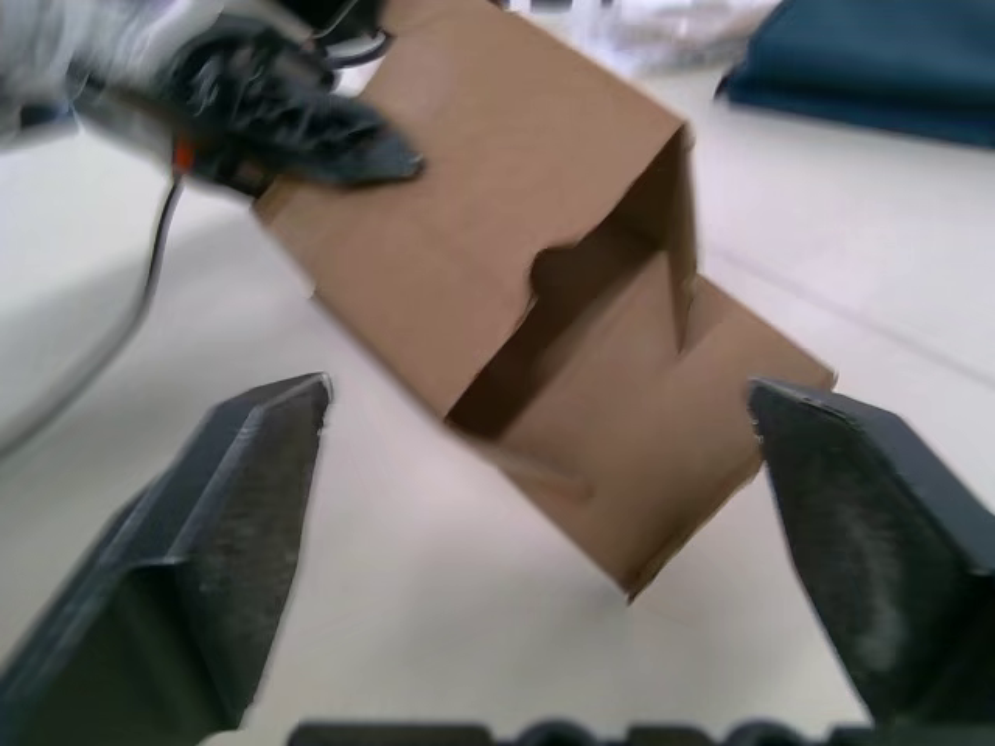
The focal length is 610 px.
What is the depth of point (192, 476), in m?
0.066
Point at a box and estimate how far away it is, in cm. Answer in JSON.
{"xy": [523, 283], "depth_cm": 16.8}
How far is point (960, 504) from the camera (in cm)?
6.2
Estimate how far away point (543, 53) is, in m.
0.180
